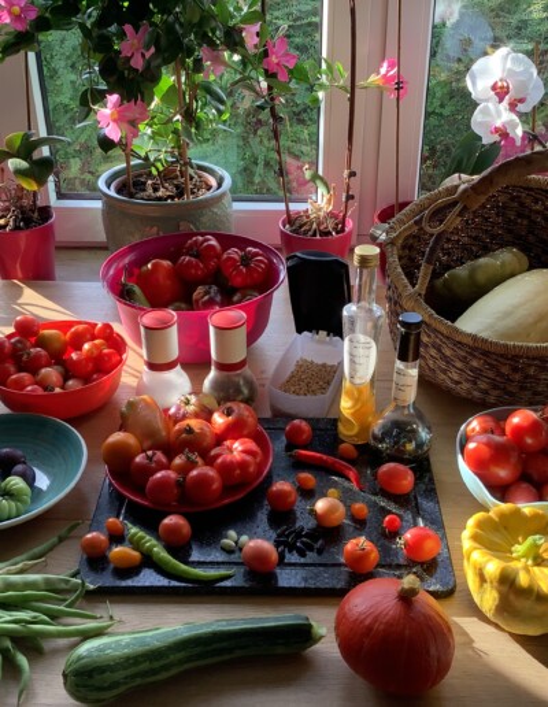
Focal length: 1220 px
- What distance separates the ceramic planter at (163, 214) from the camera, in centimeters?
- Around 184.4 centimeters
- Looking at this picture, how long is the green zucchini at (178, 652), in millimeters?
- Around 270 millimeters
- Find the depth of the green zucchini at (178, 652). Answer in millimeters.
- Around 1253 millimeters
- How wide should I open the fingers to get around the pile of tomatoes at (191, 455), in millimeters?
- Around 173 millimeters
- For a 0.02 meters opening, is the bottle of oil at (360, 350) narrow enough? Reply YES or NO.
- NO
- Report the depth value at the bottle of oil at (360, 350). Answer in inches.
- Around 59.0 inches
